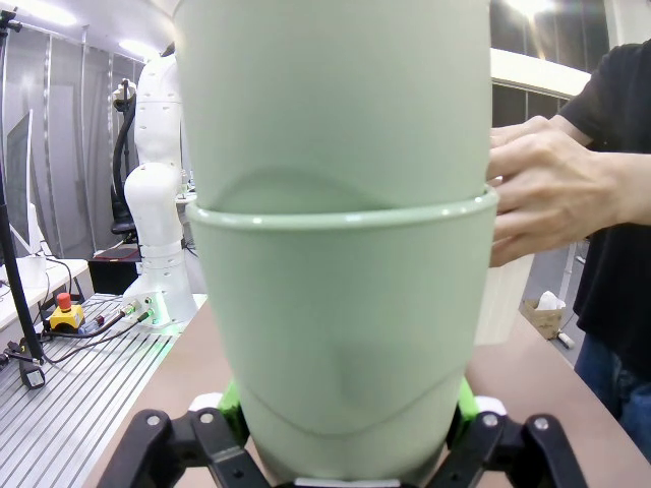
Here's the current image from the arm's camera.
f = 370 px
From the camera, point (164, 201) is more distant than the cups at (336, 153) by 71.7 centimetres.
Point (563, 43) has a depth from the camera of 423.3 centimetres.
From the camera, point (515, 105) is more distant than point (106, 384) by 435.2 centimetres.
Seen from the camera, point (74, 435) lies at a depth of 46.9 centimetres.
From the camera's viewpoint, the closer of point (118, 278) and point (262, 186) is point (262, 186).
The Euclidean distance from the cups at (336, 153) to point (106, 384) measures 77.0 centimetres.
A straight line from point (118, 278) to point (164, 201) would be 181.7 centimetres long.
